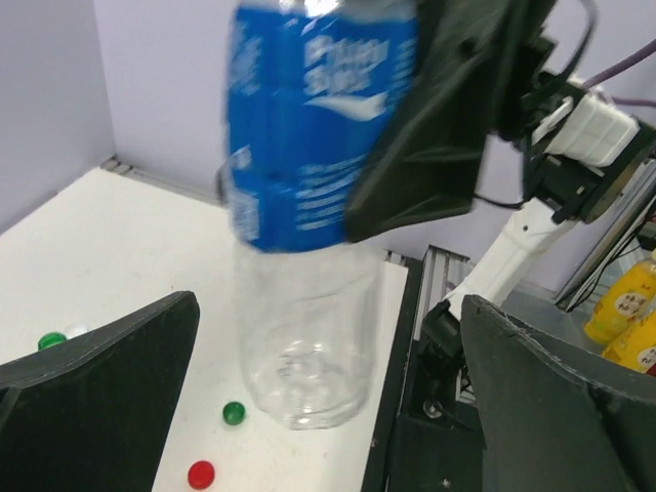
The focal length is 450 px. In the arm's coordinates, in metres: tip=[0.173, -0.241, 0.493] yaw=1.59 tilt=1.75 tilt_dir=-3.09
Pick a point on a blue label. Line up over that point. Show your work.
Blue label: pixel (319, 71)
Where the gripper would land: below the image
Error right in the image: about -0.016 m
Error up in the image: about 0.015 m
Image right, in the arm's axes = (cos(yaw), sin(yaw)) = (cos(1.59), sin(1.59)) = (-0.019, 1.000)
Image up, in the arm's axes = (-sin(yaw), cos(yaw)) = (-1.000, -0.019)
Move = error right * image right + error up * image up = -0.016 * (-0.019, 1.000) + 0.015 * (-1.000, -0.019) = (-0.015, -0.016) m
Target = tip + move = (0.173, -0.241) + (-0.015, -0.016) = (0.158, -0.257) m
Length of the move = sqrt((-0.015)^2 + (-0.016)^2) = 0.022 m
Lined up before moving (within 0.02 m)? 0.022 >= 0.02, so no
